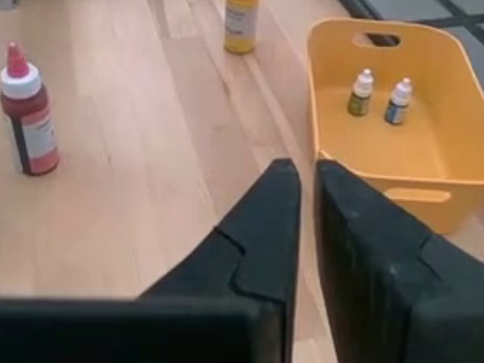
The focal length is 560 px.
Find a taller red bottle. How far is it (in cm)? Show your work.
Position in the image: (26, 102)
Opposite edges: (5, 113), (49, 103)
Span in pixels = √((49 - 5)² + (113 - 103)²) = 45 px
Actual span ≈ 3.3 cm
Distance = focal length × actual span / span in pixels = 560 × 3.3 / 45 = 41.1 cm
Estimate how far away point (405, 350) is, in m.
0.062
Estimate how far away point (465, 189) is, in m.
0.399
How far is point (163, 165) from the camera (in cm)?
48.8
